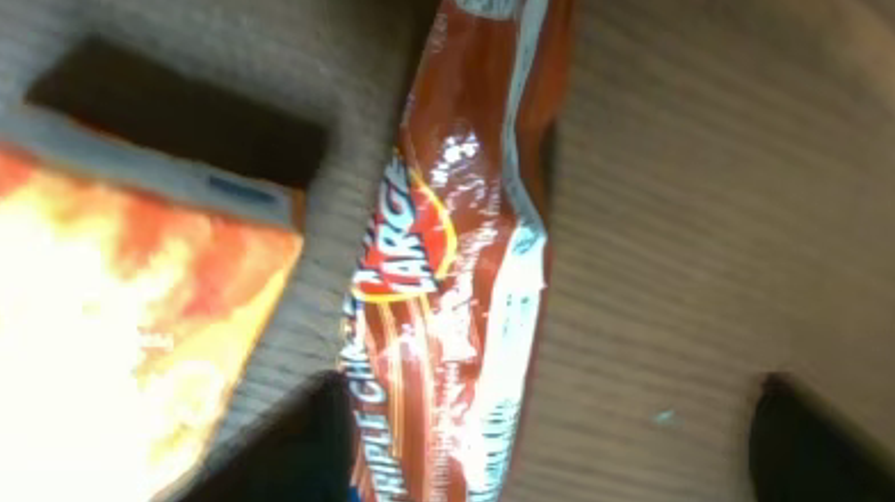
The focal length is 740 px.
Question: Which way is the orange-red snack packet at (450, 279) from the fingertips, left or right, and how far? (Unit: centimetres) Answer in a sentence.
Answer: For the fingers to line up with the orange-red snack packet at (450, 279), the hand should shift 1.5 cm to the left.

